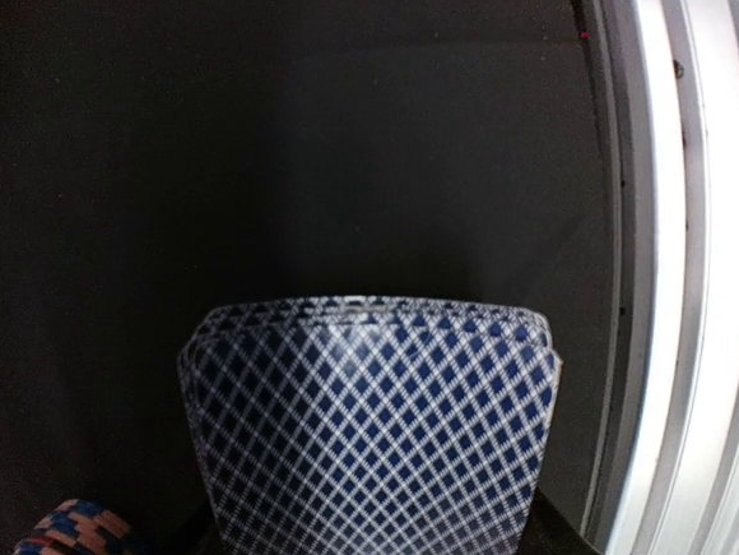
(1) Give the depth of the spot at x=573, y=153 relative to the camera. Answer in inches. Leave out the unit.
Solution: 3.5
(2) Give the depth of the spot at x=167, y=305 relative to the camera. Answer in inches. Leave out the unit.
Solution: 3.7
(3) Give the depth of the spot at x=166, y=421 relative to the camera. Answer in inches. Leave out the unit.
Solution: 3.9
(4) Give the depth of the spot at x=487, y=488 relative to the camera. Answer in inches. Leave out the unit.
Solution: 2.7
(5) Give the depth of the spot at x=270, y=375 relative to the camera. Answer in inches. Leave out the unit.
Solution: 2.6
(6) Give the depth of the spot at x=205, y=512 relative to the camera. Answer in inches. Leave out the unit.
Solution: 2.8
